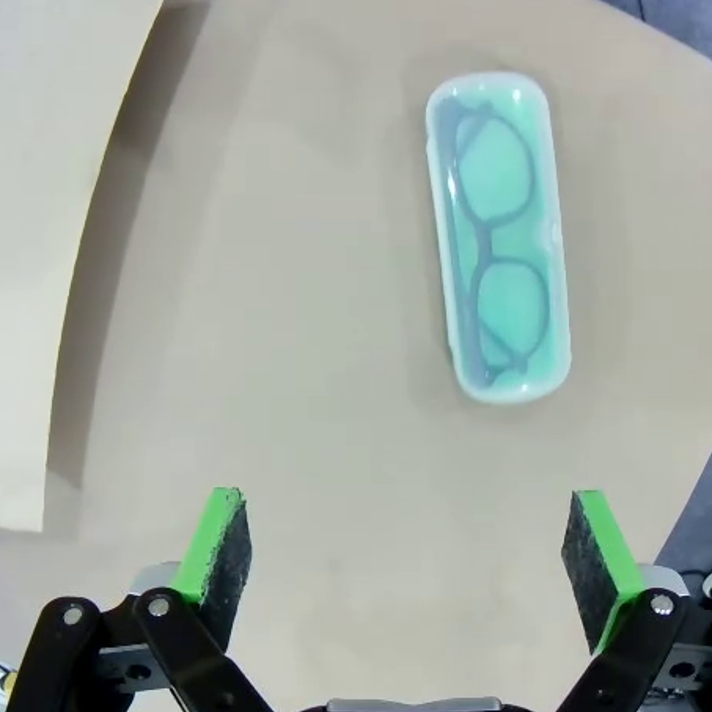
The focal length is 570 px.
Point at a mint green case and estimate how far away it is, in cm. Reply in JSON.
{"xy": [492, 172], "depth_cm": 26.8}
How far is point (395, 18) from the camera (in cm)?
25.7
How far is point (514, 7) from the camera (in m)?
0.259
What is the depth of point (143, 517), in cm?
32.0
